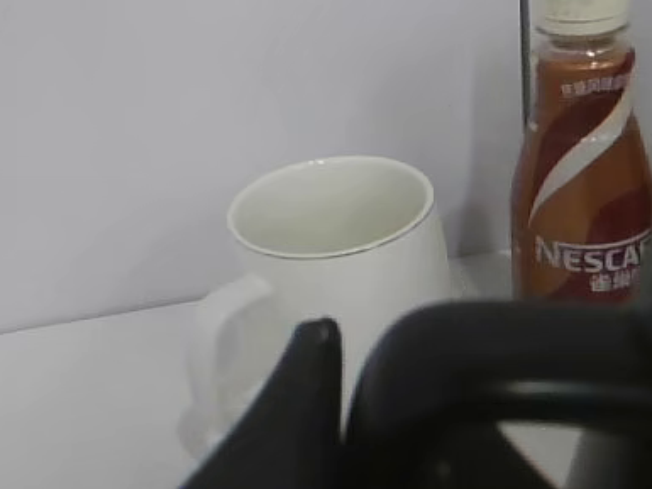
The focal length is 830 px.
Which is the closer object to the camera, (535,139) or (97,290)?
(535,139)

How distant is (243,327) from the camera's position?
31.2 centimetres

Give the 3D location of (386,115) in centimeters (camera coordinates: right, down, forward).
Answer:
(3.0, -6.3, 40.5)

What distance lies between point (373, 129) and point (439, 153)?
0.04 m

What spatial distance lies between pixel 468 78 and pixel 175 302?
0.19 m

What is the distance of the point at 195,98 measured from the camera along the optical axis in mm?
390

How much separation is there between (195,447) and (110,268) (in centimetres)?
12.2

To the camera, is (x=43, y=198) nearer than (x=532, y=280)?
No

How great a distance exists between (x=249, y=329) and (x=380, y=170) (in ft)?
0.29

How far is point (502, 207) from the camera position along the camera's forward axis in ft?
1.42

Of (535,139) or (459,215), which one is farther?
(459,215)

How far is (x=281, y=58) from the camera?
1.263ft

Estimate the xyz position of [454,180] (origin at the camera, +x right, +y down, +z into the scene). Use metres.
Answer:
(0.066, -0.033, 0.424)

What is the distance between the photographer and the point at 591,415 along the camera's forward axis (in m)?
0.08

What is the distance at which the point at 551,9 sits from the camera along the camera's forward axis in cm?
29.4

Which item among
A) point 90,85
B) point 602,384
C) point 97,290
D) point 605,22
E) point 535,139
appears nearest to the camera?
point 602,384

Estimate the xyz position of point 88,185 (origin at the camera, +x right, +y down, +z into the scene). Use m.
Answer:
(-0.114, -0.029, 0.404)

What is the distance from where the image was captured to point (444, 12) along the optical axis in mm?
383

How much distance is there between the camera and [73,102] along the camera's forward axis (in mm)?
384

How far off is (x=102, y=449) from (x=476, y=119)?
8.94 inches

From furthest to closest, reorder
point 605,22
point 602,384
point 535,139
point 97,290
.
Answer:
point 97,290
point 535,139
point 605,22
point 602,384

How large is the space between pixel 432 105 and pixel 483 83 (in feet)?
0.09

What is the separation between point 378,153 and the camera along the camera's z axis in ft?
1.36
